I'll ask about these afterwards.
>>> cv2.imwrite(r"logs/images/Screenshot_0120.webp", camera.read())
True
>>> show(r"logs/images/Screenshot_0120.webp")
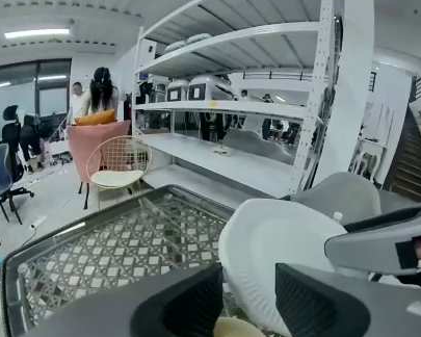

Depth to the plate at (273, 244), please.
about 114 millimeters
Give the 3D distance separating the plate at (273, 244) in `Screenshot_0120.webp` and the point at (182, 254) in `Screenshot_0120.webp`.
about 285 millimeters
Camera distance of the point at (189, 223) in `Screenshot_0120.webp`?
about 443 millimeters
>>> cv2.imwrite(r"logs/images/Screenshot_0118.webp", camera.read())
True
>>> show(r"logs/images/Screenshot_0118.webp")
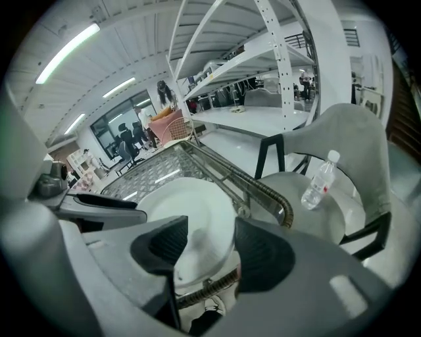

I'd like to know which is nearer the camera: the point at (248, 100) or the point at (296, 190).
the point at (296, 190)
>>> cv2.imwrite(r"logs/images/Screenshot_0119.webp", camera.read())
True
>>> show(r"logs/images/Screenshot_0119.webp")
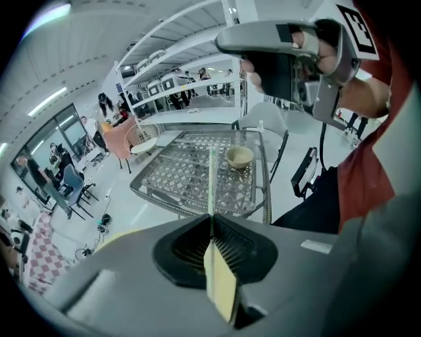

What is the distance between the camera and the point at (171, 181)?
about 427 millimeters
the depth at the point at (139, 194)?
about 392 millimeters
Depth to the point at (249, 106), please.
about 1172 millimeters
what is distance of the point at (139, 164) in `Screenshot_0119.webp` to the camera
about 1727 millimeters
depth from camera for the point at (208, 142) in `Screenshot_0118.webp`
about 1807 millimeters
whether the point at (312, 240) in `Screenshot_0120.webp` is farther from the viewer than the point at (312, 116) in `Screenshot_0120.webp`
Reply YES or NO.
NO
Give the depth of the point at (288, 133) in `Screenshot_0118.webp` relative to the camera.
about 357 millimeters
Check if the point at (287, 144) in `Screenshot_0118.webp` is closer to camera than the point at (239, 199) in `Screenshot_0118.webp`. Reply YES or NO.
NO
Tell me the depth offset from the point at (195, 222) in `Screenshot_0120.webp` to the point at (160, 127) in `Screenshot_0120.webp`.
about 4129 millimeters
